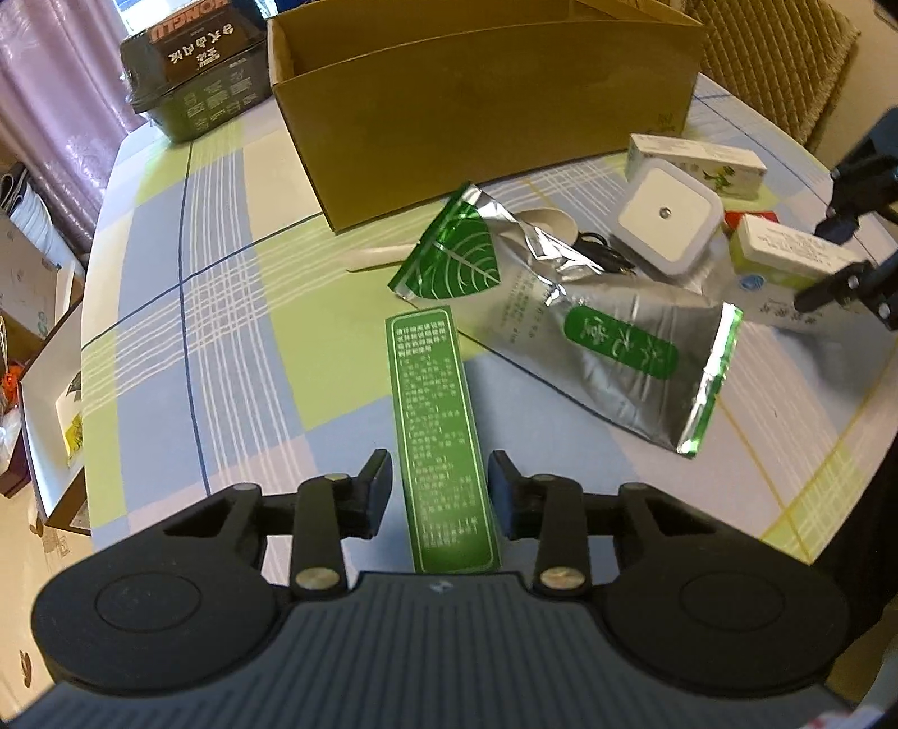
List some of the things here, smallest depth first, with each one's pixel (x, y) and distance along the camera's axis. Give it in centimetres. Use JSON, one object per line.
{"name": "green rectangular box", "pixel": [448, 506], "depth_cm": 12.1}
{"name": "small white box", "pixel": [767, 262], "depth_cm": 16.6}
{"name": "silver foil packet", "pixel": [651, 359], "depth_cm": 18.5}
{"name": "cardboard box", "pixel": [386, 106], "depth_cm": 21.7}
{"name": "small white box", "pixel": [665, 216], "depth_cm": 22.7}
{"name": "small white box", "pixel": [728, 171], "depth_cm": 25.6}
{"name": "black plastic food container", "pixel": [192, 72], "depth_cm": 32.3}

